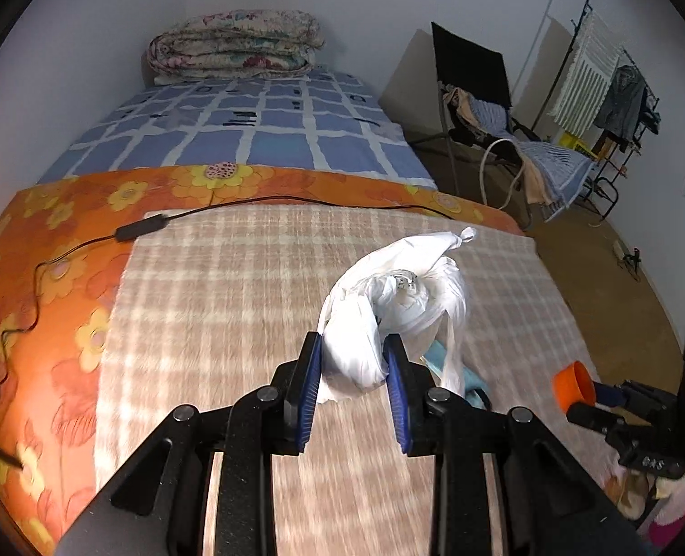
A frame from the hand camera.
By my estimate, the blanket at pixel x=222, y=302 is 24.9 centimeters from the camera.
Seen from the camera, the bag at pixel x=394, y=302 lies at a depth of 12.0 centimeters.
The segment joining the blanket at pixel x=222, y=302 and the bag at pixel x=394, y=302 has a length of 18.8 centimeters.
